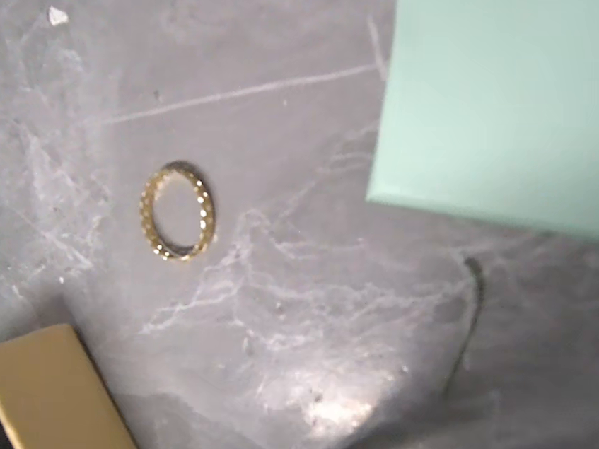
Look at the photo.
Operator: Of the surface at column 435, row 444 and the surface at column 220, row 349, which lies nearer to the camera? Answer in a sentence.
Robot: Of the surface at column 435, row 444 and the surface at column 220, row 349, the one in front from the camera's view is the surface at column 435, row 444.
Operator: From this vantage point, how far off is the tan box at column 65, row 406? Answer in cm. Answer in a sentence.
Robot: Seen from the camera, the tan box at column 65, row 406 lies at a depth of 11.5 cm.
Operator: Relative to the camera, is the surface at column 465, row 353 farther off than the surface at column 218, row 291?
Robot: No.
Operator: distance from camera to the surface at column 234, row 206? Answer in cm. Answer in a sentence.
Robot: The camera depth at the surface at column 234, row 206 is 10.2 cm.
Operator: distance from the tan box at column 65, row 406 to the surface at column 304, row 261? Answer in cm. Answer in a sentence.
Robot: The vector from the tan box at column 65, row 406 to the surface at column 304, row 261 has a length of 7.2 cm.
Operator: The surface at column 304, row 261 closer than 4 cm to the lens?
Robot: No.
Operator: What's the range from the camera to the surface at column 309, row 305? Answer in cm. Answer in a sentence.
Robot: The distance between the lens and the surface at column 309, row 305 is 9.6 cm.
Operator: Estimate, in the real 3D scene, the distance from the surface at column 309, row 305 to the surface at column 218, row 291. Answer in cm. Answer in a sentence.
Robot: Going straight from the surface at column 309, row 305 to the surface at column 218, row 291 covers 2.3 cm.
